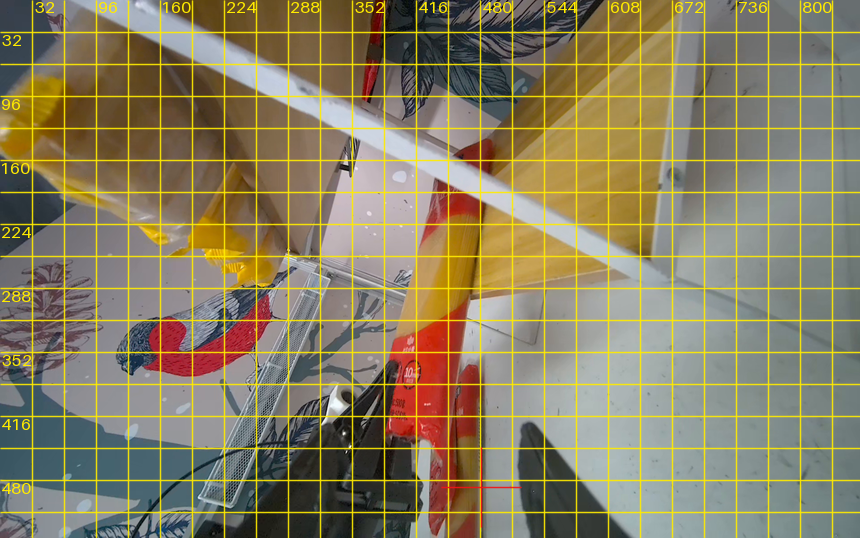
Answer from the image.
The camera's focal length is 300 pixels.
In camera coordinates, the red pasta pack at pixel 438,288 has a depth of 28 cm.
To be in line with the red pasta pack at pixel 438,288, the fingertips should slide 1 cm right.
